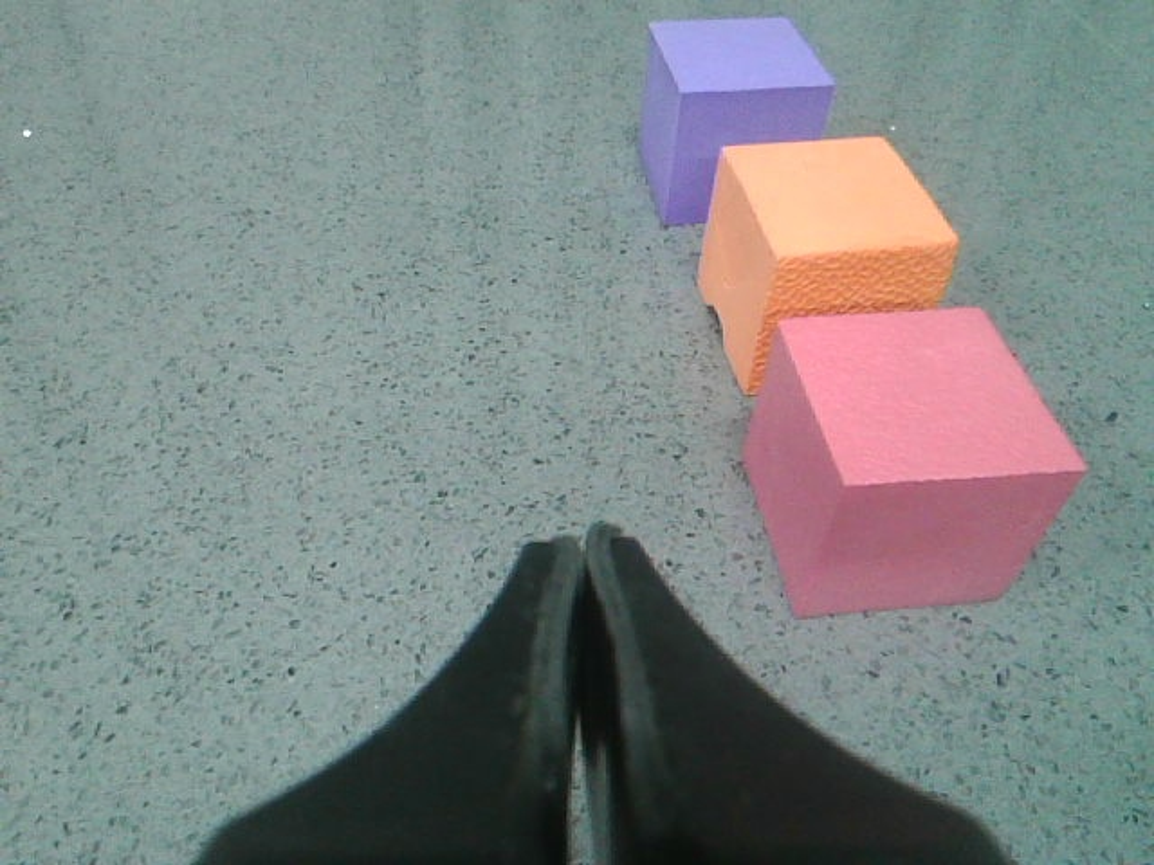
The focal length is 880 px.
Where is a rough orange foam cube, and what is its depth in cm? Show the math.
Pixel: (826, 226)
Edges: (701, 288), (919, 183)
Size in the image = √((919 - 701)² + (288 - 183)²) = 242 px
Physical size ≈ 8.2 cm
Distance from the camera = focal length · physical size / size in the image = 880 · 8.2 / 242 = 29.8 cm
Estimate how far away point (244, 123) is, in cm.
42.1
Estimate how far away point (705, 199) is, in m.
0.366
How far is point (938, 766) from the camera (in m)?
0.217
